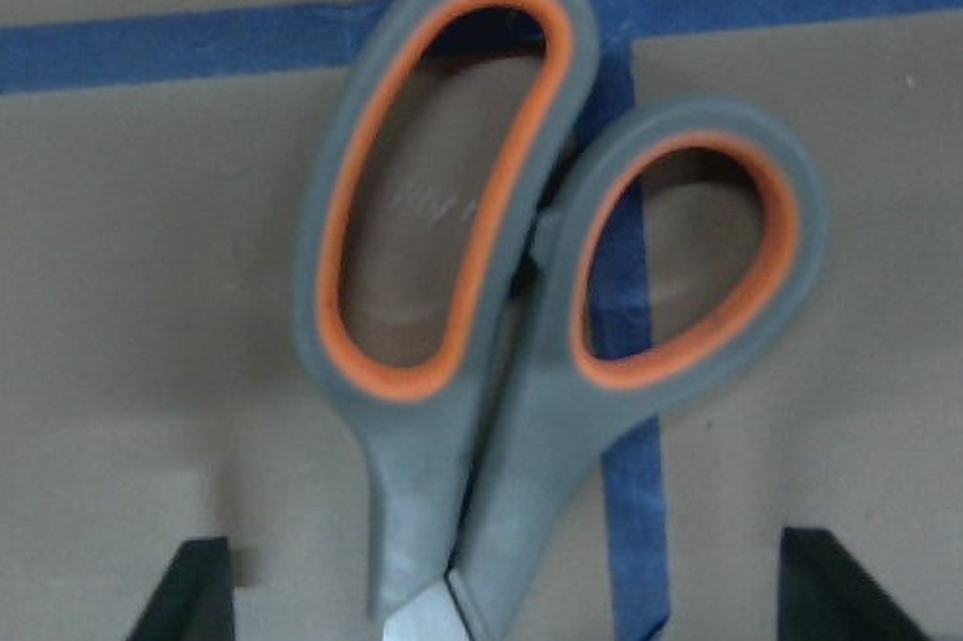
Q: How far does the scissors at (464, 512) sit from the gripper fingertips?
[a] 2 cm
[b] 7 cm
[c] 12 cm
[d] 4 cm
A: [a]
